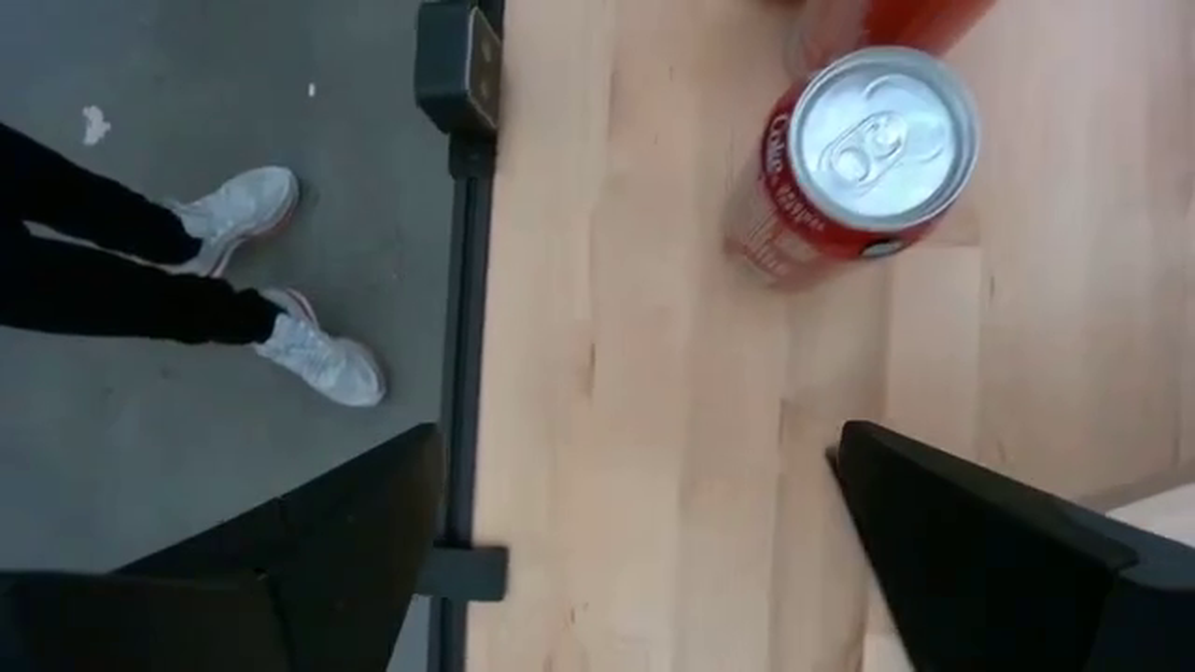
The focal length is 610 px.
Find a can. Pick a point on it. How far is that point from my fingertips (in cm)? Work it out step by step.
Where the fingertips would meet: at (650, 443), depth: about 10.9 cm
Can: at (869, 148), depth: about 17.6 cm
Ahead = object depth - fingertip depth = 17.6 - 10.9 = 6.7 cm
Right of the fingertips: about 7.0 cm
Down from the fingertips: about -7.5 cm
Distance = sqrt(ahead^2 + right^2 + down^2) = sqrt(6.7^2 + 7.0^2 + (-7.5)^2) = 12.3 cm
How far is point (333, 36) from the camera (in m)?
1.190
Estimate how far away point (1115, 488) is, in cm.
28.2
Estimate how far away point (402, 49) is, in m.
1.180
